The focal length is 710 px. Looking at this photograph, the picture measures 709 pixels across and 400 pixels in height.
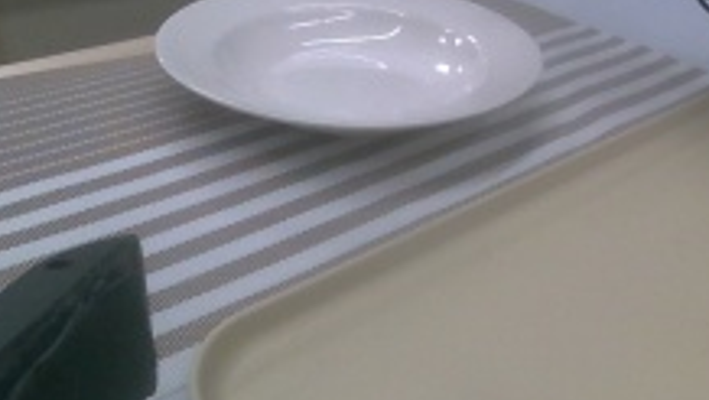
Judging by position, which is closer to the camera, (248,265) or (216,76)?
(248,265)

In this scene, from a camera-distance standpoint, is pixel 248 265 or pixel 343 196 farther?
pixel 343 196

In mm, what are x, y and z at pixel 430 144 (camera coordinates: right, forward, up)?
(41, 372, 29)

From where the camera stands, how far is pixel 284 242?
0.299 meters

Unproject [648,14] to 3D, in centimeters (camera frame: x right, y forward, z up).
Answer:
(24.5, 57.3, 15.4)

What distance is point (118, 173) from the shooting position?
0.340m

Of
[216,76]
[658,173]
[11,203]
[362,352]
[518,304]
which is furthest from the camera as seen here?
[216,76]

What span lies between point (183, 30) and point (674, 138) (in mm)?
283

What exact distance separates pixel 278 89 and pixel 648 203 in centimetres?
21.0

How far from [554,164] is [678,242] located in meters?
0.066

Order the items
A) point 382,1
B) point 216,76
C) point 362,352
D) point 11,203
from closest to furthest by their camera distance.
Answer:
point 362,352 < point 11,203 < point 216,76 < point 382,1

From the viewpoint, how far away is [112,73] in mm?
432

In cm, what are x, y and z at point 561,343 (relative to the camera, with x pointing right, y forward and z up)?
(7.5, 25.0, -5.2)

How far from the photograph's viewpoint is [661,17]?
0.569 meters

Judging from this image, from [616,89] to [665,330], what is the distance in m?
0.229

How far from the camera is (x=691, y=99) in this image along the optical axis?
437 mm

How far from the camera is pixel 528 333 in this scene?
253 millimetres

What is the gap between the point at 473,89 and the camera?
1.296 feet

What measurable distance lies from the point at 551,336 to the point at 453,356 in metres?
0.039

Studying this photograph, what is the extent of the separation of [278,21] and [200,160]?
13.8 cm

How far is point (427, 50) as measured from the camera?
1.472 feet

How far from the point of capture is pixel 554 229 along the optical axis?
307mm

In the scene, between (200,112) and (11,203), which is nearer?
(11,203)
